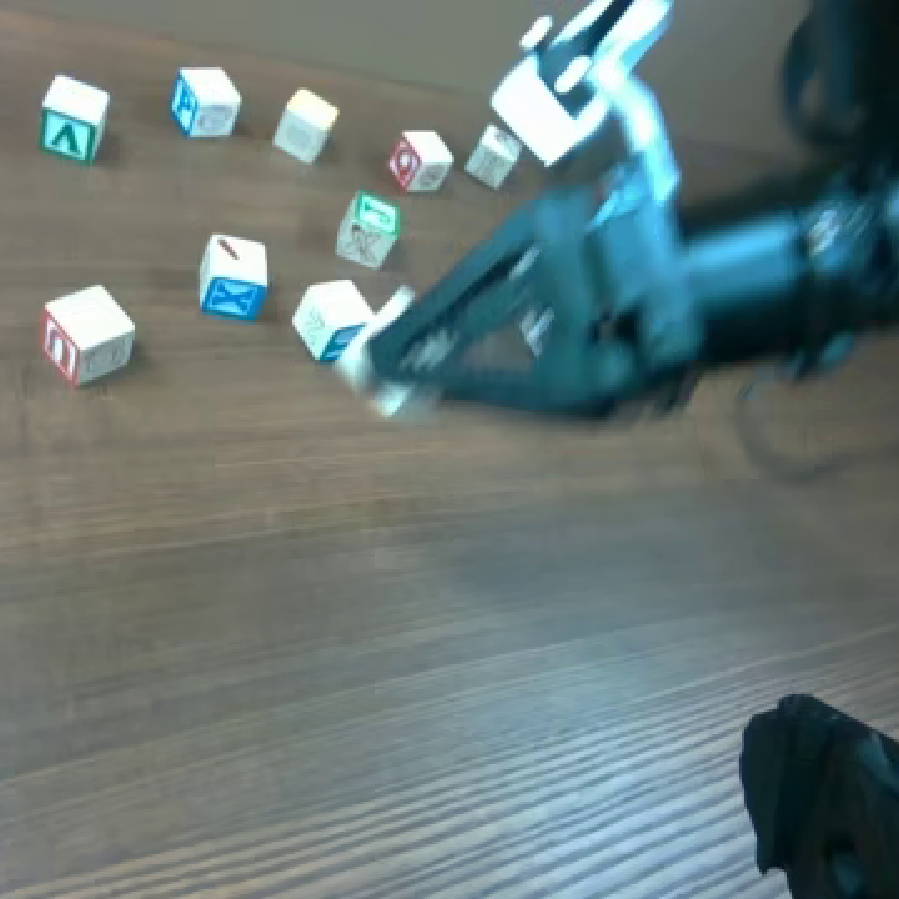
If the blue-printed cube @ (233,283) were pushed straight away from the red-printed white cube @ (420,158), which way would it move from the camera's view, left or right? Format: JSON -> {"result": "left"}
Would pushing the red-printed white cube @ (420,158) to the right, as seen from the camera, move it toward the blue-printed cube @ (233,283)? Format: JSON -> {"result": "no"}
